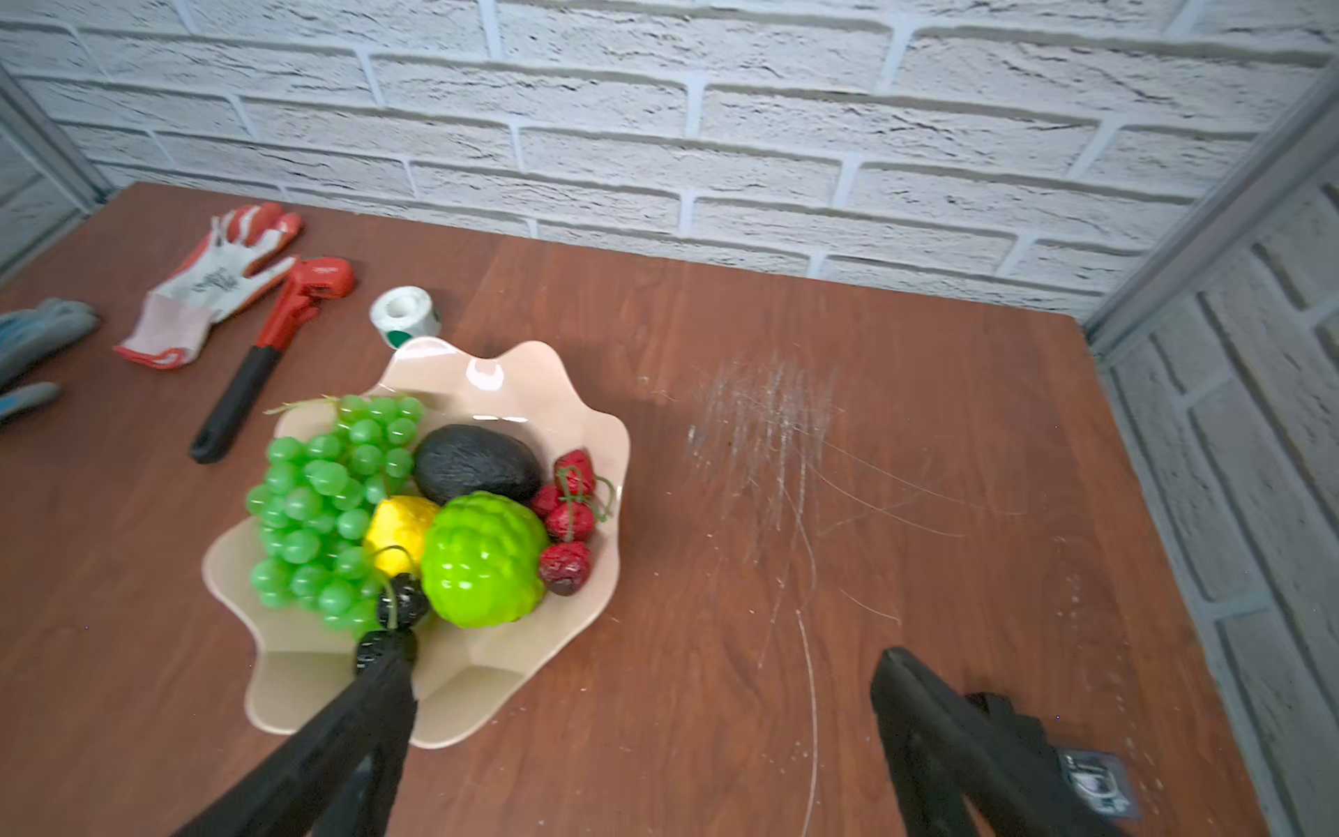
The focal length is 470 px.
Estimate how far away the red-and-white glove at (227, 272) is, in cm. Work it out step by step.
Actual size ≈ 21.4 cm
Edges: (148, 366), (282, 208)
Size in the image = sqrt((282 - 148)^2 + (366 - 208)^2) = 207 px
Depth = focal length * actual size / size in the image = 470 * 21.4 / 207 = 48.6 cm
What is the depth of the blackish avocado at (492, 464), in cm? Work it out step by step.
Actual size ≈ 8.2 cm
Edges: (414, 464), (540, 464)
Size in the image = 540 - 414 = 126 px
Depth = focal length * actual size / size in the image = 470 * 8.2 / 126 = 30.6 cm
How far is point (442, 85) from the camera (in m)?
0.445
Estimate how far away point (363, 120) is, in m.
0.487
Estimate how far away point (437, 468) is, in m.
0.314
